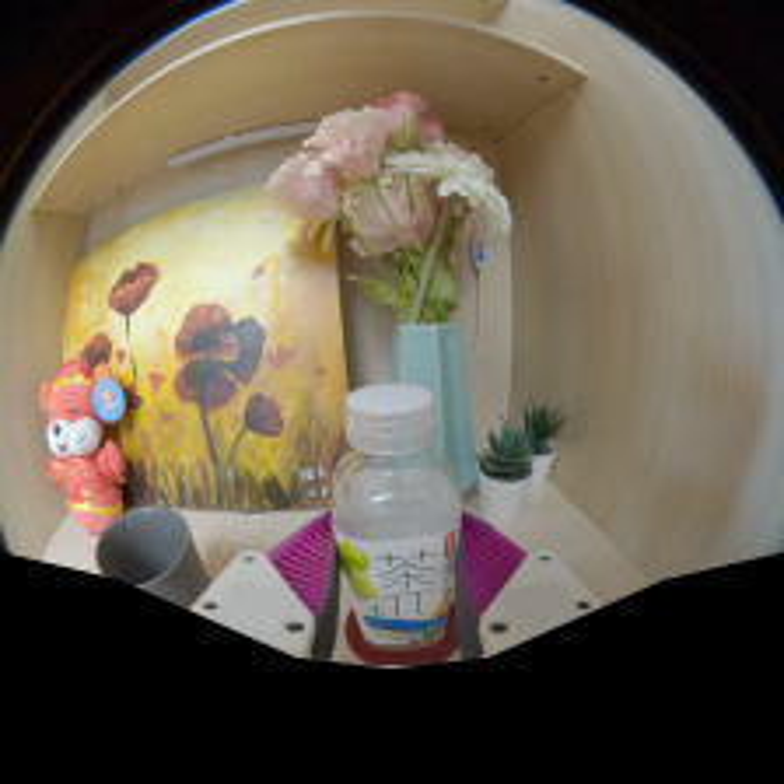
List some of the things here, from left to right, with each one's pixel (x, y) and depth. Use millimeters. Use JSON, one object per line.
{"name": "poppy flower painting", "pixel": [222, 327], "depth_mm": 296}
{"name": "pink flower", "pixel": [302, 187], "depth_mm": 204}
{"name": "pink flower", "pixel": [348, 141], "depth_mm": 166}
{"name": "pink flower", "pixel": [414, 204], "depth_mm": 219}
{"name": "teal vase", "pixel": [421, 355], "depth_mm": 259}
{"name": "white flower", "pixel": [456, 173], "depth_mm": 170}
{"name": "small potted succulent", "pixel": [505, 463], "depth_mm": 285}
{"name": "small potted succulent", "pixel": [544, 421], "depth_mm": 314}

